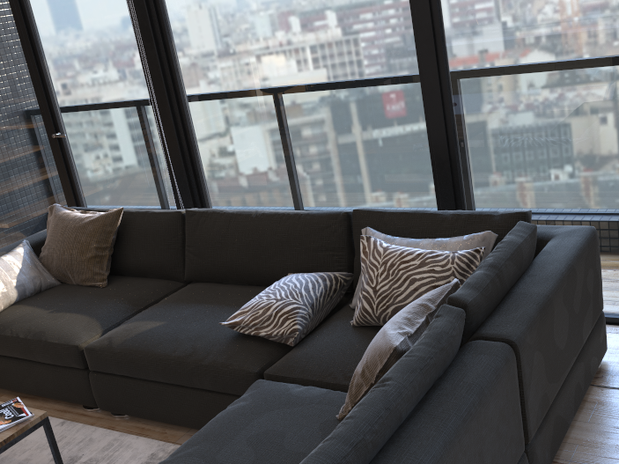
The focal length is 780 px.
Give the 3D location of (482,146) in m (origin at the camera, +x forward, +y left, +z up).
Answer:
(3.48, -0.78, 0.38)

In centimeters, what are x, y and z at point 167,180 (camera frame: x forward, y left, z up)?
(463, 83, 30)

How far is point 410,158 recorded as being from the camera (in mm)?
3698

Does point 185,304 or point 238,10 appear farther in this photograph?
point 238,10

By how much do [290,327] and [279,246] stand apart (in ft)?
2.15

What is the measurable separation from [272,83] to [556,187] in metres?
1.52

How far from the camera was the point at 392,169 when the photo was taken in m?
3.78

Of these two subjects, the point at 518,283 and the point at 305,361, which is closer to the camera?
the point at 518,283

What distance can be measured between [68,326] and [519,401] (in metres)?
2.16

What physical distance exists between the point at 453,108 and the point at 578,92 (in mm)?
560

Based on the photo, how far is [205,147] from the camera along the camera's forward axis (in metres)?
4.38

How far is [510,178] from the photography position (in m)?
3.46

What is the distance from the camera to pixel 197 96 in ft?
14.0

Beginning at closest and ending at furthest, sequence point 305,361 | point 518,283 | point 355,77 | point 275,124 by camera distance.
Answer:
point 518,283, point 305,361, point 355,77, point 275,124

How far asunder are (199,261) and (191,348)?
2.47 ft

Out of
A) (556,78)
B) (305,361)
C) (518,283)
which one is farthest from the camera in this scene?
(556,78)

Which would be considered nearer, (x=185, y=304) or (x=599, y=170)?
(x=599, y=170)

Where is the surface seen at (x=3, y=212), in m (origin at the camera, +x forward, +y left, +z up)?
(5.59, 2.14, 0.14)

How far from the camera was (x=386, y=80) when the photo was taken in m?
3.63

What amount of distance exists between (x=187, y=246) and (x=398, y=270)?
4.50ft

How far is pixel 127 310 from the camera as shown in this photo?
3.69 m

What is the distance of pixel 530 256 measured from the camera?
8.93 ft

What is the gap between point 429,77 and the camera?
3463mm
